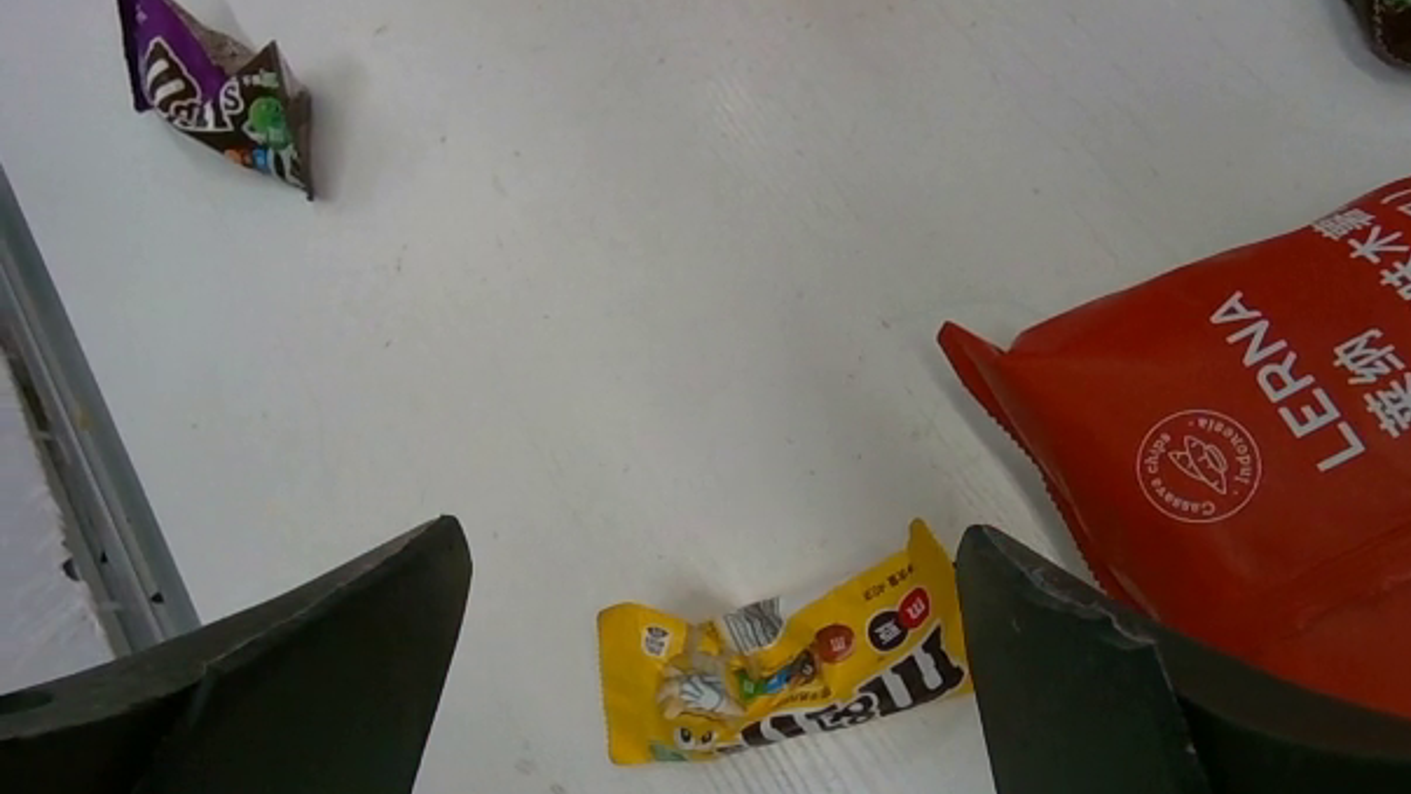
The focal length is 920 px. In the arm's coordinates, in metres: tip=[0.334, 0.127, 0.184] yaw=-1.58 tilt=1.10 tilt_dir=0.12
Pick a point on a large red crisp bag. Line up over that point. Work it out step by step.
Large red crisp bag: pixel (1260, 429)
Where the gripper would land: (838, 585)
Error right in the image: about 0.104 m
Error up in the image: about 0.032 m
Image right, in the arm's axes = (cos(yaw), sin(yaw)) = (cos(-1.58), sin(-1.58)) = (-0.009, -1.000)
Image up, in the arm's axes = (-sin(yaw), cos(yaw)) = (1.000, -0.009)
Move = error right * image right + error up * image up = 0.104 * (-0.009, -1.000) + 0.032 * (1.000, -0.009) = (0.031, -0.104) m
Target = tip + move = (0.334, 0.127) + (0.031, -0.104) = (0.365, 0.023) m
Distance to move = sqrt(0.031^2 + (-0.104)^2) = 0.109 m
Lined up to begin with (within 0.02 m)? 0.109 >= 0.02, so no
